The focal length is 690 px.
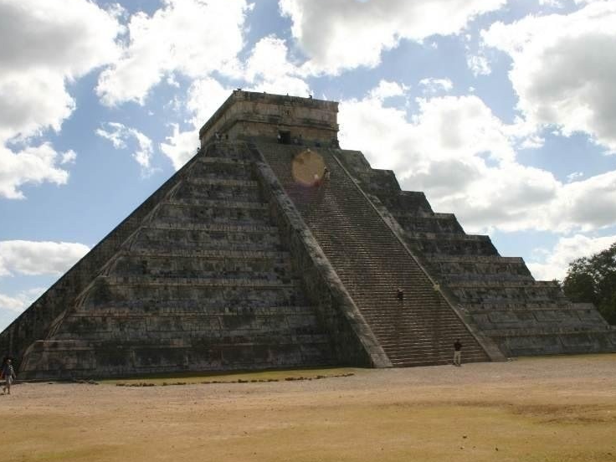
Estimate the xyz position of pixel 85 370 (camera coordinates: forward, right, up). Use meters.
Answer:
(20.36, -6.55, -4.10)

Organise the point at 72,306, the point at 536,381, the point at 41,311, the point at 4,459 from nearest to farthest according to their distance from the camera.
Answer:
the point at 4,459 < the point at 536,381 < the point at 72,306 < the point at 41,311

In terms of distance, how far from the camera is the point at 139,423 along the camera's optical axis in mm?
10648

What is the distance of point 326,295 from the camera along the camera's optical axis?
79.5 ft

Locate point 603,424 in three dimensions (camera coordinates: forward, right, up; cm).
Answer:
(899, 378, -247)

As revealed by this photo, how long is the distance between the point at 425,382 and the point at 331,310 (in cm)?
775

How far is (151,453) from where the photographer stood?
26.5 feet

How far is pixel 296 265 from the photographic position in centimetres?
2654

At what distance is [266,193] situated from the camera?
99.7 ft

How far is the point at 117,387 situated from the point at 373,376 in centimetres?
660

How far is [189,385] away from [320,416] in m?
7.57

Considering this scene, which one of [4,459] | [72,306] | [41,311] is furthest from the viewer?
[41,311]

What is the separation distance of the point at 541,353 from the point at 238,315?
38.7ft

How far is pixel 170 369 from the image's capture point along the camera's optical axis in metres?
21.3

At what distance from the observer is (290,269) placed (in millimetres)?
26583

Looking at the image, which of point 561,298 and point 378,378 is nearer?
point 378,378

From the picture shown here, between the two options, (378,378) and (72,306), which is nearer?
(378,378)

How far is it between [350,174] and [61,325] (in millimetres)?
17423

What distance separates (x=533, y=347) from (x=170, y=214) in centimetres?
1490

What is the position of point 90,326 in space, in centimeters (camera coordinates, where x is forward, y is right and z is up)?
(2146, -675, -298)

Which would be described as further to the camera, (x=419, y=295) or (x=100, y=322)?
(x=419, y=295)

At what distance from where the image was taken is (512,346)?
2645 centimetres

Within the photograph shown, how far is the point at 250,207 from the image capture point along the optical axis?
2913 cm
